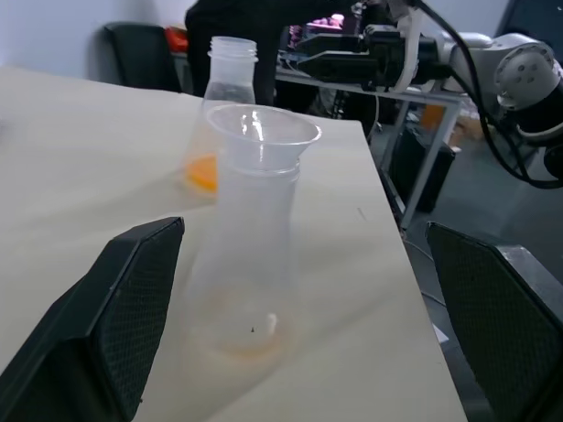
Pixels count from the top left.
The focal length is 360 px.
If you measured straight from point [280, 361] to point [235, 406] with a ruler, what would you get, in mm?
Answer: 40 mm
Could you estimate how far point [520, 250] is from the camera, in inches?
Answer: Around 2.9 in.
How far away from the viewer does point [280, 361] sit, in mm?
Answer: I'd say 223 mm.
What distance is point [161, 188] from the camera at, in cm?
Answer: Depth: 39.3 cm.
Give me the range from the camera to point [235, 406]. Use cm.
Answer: Maybe 19.4 cm.
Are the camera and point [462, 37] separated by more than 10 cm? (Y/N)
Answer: Y.
